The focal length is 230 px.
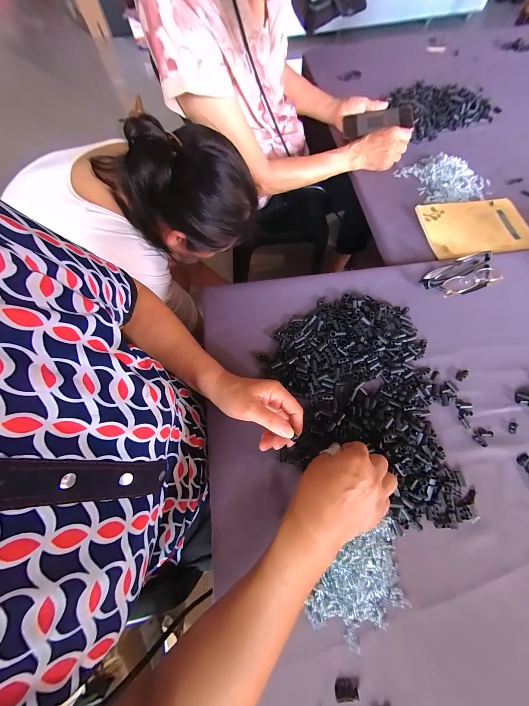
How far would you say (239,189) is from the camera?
375 mm

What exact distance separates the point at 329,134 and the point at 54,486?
89.1cm

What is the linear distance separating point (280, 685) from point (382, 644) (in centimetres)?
12.1

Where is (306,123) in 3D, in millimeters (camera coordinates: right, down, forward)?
(113, -620, 626)

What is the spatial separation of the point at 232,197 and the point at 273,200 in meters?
0.346

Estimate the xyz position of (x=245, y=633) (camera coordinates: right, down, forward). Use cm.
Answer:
(-1.5, 22.1, 18.3)

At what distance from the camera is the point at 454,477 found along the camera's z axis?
31.3cm

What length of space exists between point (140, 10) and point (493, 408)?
0.810 m

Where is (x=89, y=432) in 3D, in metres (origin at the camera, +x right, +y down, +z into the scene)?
(-0.144, 0.066, 0.191)

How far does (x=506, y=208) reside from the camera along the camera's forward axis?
19.76 inches

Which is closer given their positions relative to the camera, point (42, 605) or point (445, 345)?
point (42, 605)

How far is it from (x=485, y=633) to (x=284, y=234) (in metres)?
0.887

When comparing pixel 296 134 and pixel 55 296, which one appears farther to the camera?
pixel 296 134

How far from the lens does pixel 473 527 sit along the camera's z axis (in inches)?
11.64

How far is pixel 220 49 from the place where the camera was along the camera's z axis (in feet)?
1.243

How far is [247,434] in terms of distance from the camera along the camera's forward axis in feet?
1.129

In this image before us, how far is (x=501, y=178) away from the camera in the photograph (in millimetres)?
529

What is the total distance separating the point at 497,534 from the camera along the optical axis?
0.294 meters

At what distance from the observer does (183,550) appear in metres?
0.358

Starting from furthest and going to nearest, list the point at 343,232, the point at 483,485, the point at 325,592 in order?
the point at 343,232 > the point at 483,485 > the point at 325,592

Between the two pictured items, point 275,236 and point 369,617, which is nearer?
point 369,617

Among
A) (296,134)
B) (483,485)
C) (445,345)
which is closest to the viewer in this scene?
(483,485)

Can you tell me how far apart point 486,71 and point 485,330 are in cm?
89.1
